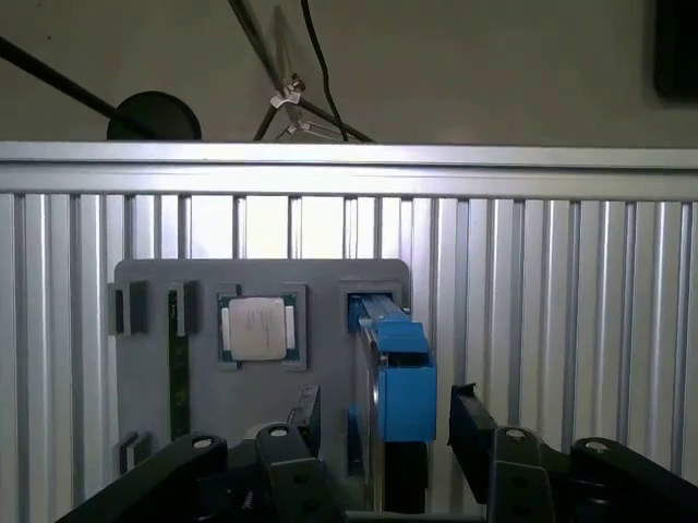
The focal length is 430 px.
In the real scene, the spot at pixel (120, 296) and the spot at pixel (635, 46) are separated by 135.8 centimetres, point to point.
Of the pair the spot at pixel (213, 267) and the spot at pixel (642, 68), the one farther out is the spot at pixel (642, 68).
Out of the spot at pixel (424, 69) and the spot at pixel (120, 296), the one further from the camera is the spot at pixel (424, 69).
